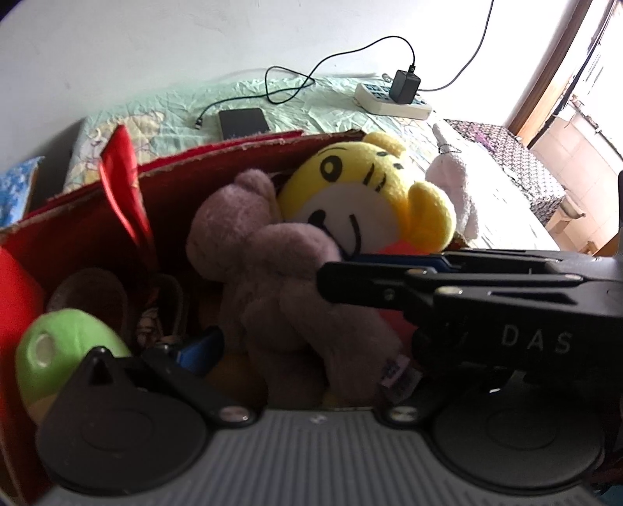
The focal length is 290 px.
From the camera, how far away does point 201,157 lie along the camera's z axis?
16.3 cm

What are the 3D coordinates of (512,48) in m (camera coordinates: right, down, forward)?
(0.736, -0.805, 0.700)

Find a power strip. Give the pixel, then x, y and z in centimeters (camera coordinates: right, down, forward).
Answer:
(389, 101), at (13.9, -31.5, 51.2)

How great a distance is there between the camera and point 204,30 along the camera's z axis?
0.378 meters

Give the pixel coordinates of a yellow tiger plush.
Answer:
(370, 187)

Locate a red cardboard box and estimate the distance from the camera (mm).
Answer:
(234,156), 176 mm

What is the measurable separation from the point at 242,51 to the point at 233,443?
621 millimetres

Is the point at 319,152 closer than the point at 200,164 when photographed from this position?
No

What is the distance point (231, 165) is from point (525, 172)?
1159mm

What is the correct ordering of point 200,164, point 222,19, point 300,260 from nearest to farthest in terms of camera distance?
point 300,260 < point 200,164 < point 222,19

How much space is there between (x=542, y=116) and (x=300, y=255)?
1.752 metres

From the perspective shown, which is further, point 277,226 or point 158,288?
point 158,288

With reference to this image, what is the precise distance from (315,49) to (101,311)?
634 mm

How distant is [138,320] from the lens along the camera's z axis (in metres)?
0.168

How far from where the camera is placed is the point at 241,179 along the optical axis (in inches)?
6.67

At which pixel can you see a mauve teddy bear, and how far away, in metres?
[273,265], 0.140 metres

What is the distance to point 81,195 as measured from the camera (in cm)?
12.6

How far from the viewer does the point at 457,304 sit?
75 mm

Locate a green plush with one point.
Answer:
[66,350]

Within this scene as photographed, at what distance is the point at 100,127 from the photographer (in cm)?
34.9

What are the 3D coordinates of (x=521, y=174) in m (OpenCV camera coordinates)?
(0.766, -0.317, 0.875)

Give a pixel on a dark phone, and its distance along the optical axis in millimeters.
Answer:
(243, 123), 397 millimeters

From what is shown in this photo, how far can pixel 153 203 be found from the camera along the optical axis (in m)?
0.161
